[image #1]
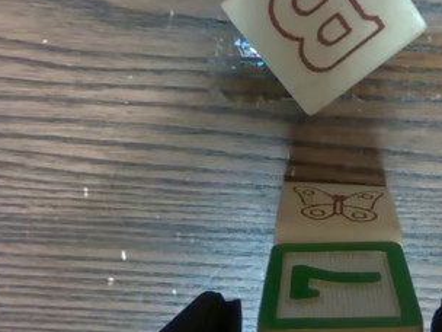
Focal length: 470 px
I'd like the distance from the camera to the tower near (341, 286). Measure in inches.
3.5 in, roughly.
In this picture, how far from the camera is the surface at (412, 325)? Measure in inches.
I'd estimate 3.0 in.
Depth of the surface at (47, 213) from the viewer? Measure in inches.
About 6.1 in.
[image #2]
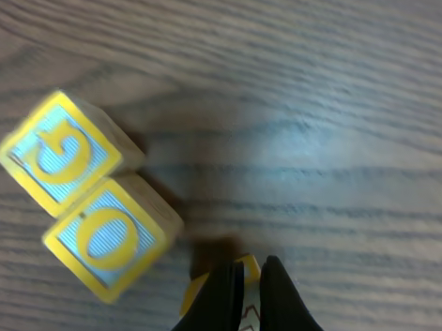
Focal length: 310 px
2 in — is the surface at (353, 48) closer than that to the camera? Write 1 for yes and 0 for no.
0
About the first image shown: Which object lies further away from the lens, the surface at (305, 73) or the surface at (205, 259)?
The surface at (205, 259).
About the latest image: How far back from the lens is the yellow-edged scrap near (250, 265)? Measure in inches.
About 4.7 in.
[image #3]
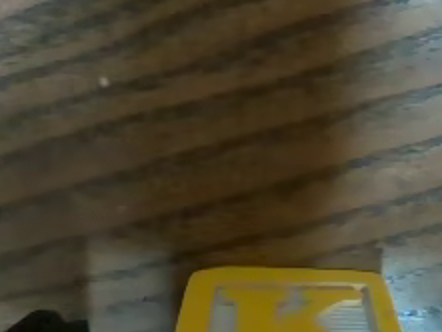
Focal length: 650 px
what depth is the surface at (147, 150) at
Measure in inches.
3.8 in.
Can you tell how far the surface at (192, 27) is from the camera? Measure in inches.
Roughly 3.5 in.
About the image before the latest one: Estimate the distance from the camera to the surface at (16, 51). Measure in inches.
The camera is 5.1 in from the surface at (16, 51).
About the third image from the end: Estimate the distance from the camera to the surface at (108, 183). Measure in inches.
The surface at (108, 183) sits about 5.8 in away.
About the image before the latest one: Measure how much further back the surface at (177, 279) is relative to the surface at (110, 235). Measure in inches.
Something like 1.2 in.
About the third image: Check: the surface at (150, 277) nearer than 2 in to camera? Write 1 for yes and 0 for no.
0
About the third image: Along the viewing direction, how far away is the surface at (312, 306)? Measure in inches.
It's 3.6 in away.
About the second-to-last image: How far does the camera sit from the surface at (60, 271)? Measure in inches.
It's about 5.1 in away.
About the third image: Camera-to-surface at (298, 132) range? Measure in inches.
It's about 3.6 in away.
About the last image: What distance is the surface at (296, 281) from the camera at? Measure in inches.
Its depth is about 3.8 in.
